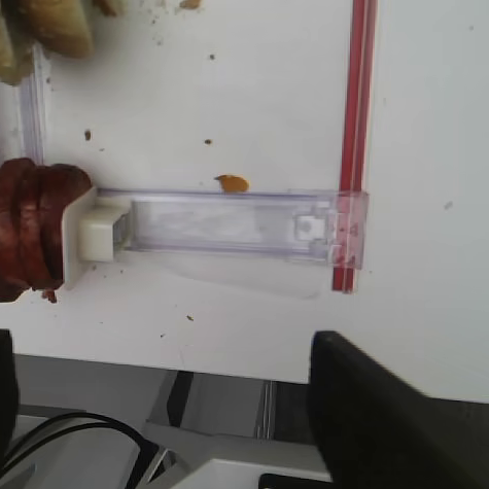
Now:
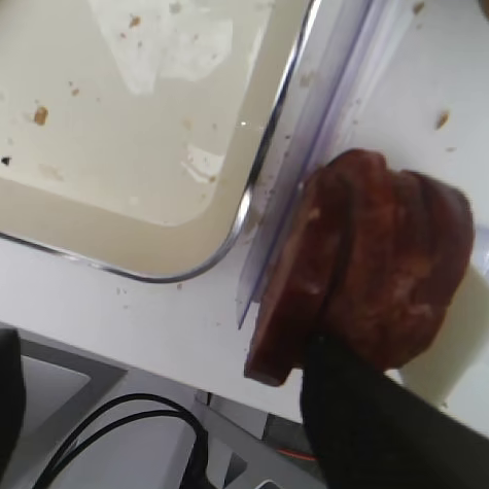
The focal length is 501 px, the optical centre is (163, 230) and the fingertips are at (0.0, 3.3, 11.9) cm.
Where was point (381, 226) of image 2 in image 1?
[3, 189]
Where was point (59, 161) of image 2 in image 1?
out of view
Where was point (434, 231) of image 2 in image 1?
[42, 187]
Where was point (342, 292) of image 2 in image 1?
out of view
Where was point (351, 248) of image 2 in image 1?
out of view
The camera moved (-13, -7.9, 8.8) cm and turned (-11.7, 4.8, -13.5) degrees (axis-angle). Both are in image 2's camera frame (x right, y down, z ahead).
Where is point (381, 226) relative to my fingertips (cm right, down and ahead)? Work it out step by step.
In image 1: (3, 189)
Lens distortion: small
Corrected for the turn = (3, 189) rotated by (11.7, -4.8, 13.5) degrees = (-25, 36)
Disparity in x = -25 − 381 = -406 px
Pixels from centre = -25 − 163 = -188 px
Depth = (focal length × move right − pixels from centre × move ahead) ÷ disparity = (501 × (-13) − (-188) × 8.8) ÷ (-406) = (-6513 − (-1654.4)) ÷ (-406) = -4858.6 ÷ (-406) = 12.0 cm
Right of the camera = (x − centre x) × depth ÷ focal length = (381 − 163) × 12.0 ÷ 501 = 5.2 cm
Down from the camera = (y − centre y) × depth ÷ focal length = (226 − 230) × 12.0 ÷ 501 = -0.1 cm
Offset = (right, down, depth) − fingertips = (5.2, -0.1, 12.0) − (0.0, 3.3, 11.9) = (5.2, -3.4, 0.1) cm
Between the fingers? no
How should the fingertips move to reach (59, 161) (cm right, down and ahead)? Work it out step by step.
In image 1: out of view, so can't triangulate
Depth ≈ 18.8 cm
Right of the camera = (x − centre x) × depth ÷ focal length = (59 − 163) × 18.8 ÷ 501 = -3.9 cm
Down from the camera = (y − centre y) × depth ÷ focal length = (161 − 230) × 18.8 ÷ 501 = -2.6 cm
Offset = (right, down, depth) − fingertips = (-3.9, -2.6, 18.8) − (0.0, 3.3, 11.9) = (-3.9, -5.9, 6.9) cm
Between the fingers? no
